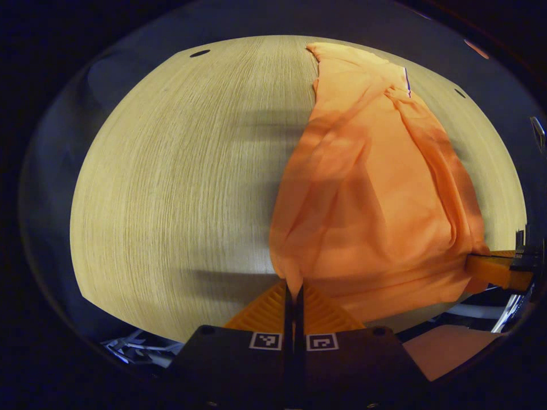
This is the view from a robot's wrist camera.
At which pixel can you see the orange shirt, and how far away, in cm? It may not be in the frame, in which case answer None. (374, 193), 15.3 centimetres
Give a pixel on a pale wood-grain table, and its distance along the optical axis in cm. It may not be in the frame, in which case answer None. (175, 183), 16.8 centimetres
